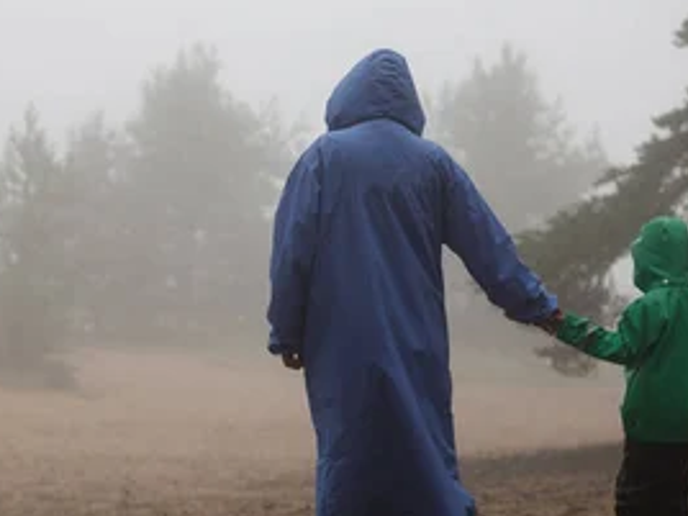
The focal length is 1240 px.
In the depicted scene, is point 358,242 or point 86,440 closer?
point 358,242

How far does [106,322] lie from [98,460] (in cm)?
2304

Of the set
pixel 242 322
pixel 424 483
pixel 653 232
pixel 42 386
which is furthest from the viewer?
pixel 242 322

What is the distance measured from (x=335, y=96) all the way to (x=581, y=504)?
6.21 meters

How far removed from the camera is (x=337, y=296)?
527 centimetres

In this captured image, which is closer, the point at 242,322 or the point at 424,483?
the point at 424,483

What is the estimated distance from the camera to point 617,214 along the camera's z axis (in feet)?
46.0

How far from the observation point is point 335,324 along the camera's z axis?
5.28 metres

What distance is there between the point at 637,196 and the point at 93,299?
28467mm

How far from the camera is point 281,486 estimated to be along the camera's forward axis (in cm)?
1433

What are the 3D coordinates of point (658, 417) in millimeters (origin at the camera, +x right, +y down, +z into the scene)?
(1493, 751, 5989)

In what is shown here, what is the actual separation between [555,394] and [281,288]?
2959 cm

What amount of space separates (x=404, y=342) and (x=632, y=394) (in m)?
1.38

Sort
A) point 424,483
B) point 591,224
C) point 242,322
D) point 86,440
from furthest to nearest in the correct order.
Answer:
point 242,322
point 86,440
point 591,224
point 424,483

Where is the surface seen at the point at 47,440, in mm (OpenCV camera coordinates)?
(-4900, 2996, 20630)

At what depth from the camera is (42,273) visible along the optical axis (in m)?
30.3

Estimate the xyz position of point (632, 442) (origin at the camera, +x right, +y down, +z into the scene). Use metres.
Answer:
(1.39, 0.89, 6.10)

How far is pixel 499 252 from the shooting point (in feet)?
18.0

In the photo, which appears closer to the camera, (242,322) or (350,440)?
(350,440)

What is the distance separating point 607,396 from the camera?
34.2 metres

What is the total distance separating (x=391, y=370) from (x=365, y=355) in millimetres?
124

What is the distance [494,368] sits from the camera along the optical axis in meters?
39.6

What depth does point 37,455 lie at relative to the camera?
1834 cm
